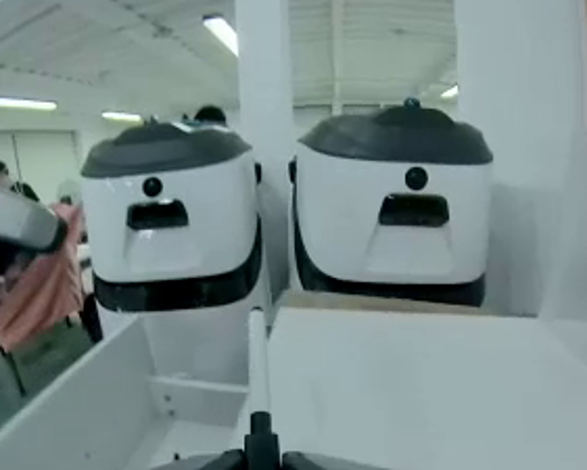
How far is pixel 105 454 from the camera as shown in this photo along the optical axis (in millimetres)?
312

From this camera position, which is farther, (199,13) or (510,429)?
(199,13)

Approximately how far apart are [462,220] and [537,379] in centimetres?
54.6

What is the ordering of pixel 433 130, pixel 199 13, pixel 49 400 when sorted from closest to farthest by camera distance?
pixel 49 400 → pixel 433 130 → pixel 199 13

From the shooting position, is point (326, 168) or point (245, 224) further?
point (245, 224)

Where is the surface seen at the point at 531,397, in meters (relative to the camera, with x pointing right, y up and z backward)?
(0.228, -0.139, -0.235)

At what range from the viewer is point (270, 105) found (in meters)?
1.48

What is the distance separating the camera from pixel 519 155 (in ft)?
2.88

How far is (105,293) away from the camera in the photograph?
84.2cm

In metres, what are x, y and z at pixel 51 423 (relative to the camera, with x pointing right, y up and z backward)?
(-0.262, -0.194, -0.242)

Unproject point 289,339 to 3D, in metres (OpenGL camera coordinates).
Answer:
(-0.004, -0.118, -0.343)

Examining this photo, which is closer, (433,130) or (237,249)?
(433,130)

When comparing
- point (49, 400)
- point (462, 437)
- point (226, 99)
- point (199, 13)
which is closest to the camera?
point (462, 437)

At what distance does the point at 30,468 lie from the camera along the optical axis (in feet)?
0.64

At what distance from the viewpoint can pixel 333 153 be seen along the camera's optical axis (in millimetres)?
771

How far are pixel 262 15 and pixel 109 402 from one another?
1.68 meters

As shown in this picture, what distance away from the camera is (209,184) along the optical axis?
32.94 inches

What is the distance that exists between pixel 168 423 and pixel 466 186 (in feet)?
2.68

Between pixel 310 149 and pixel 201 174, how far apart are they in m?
0.29

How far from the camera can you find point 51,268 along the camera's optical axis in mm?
1352

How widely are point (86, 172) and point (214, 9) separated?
9.782ft

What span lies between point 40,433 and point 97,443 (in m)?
0.10

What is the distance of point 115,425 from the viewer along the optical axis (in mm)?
346
